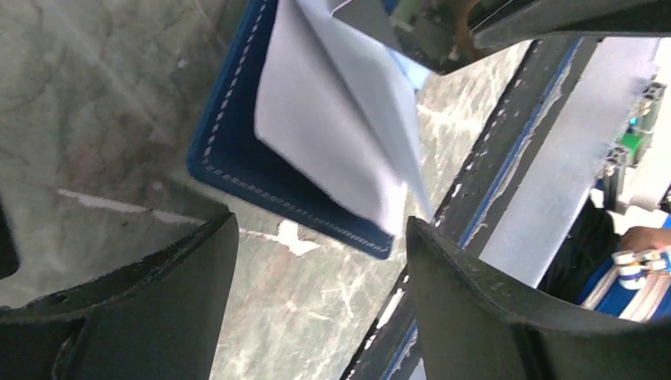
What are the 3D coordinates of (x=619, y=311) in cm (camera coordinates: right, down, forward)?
(57.9, 24.8, 87.2)

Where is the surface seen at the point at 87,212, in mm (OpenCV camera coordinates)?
(-66, 6, 115)

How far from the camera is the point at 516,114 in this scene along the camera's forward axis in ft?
1.007

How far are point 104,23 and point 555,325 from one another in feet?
0.354

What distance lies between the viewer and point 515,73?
0.928ft

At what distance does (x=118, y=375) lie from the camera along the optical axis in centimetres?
7.2

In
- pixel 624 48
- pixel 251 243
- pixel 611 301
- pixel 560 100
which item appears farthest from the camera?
pixel 611 301

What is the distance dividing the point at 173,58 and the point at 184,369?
0.078 metres

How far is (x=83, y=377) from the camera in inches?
2.46

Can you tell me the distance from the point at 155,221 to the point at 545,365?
0.373 ft

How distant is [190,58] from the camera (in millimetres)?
116

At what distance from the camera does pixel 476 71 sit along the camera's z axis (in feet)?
0.778

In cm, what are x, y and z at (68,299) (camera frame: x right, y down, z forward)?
(-4.7, 1.9, 7.6)

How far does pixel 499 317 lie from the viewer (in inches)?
2.65

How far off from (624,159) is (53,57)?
0.812 metres

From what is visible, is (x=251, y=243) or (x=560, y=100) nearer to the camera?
(x=251, y=243)

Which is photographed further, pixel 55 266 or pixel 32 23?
pixel 55 266

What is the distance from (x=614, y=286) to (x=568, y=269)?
0.093m

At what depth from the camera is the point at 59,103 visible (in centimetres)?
9.8

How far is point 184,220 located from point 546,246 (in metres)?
0.613

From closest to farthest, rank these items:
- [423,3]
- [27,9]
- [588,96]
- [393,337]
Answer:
[27,9] < [423,3] < [393,337] < [588,96]

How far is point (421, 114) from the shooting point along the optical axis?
0.708 feet

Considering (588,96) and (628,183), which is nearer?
(588,96)
